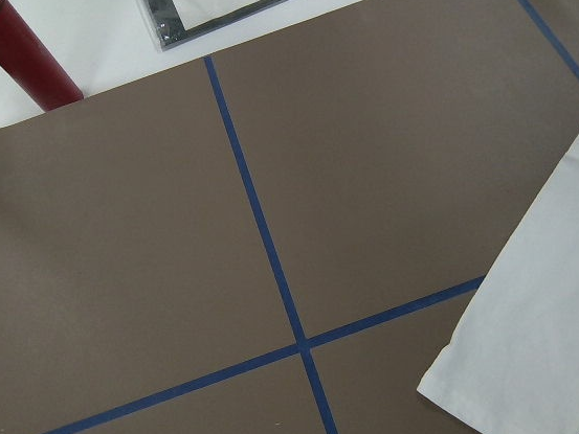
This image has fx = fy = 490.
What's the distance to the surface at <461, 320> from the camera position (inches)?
It's 18.4 inches away.

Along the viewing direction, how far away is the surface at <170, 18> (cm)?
I'd say 83.1 centimetres.

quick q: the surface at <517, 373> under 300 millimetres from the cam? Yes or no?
No

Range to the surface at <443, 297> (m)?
Its depth is about 0.478 metres.

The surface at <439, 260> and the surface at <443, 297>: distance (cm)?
Roughly 3.8 centimetres in a straight line.

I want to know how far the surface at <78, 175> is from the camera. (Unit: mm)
The camera is 596 millimetres from the surface at <78, 175>.

